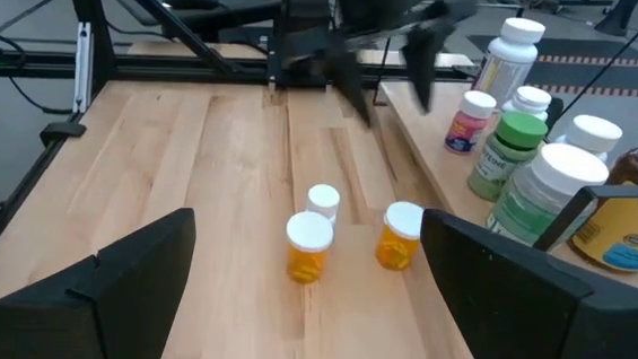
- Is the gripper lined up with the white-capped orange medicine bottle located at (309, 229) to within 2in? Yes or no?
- no
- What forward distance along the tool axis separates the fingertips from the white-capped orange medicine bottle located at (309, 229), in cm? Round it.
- 21cm
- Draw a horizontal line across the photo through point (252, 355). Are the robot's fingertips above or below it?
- above
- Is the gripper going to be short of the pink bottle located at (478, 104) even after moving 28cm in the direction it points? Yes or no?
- yes
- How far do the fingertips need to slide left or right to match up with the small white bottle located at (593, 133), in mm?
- right: 315mm
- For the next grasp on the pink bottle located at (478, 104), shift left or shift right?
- right
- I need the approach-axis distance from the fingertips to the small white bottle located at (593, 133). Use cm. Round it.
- 27cm
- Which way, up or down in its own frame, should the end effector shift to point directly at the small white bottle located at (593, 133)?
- down
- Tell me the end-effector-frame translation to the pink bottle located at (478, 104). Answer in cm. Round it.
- right: 24cm / down: 4cm / forward: 35cm
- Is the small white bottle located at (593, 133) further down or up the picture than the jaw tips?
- up
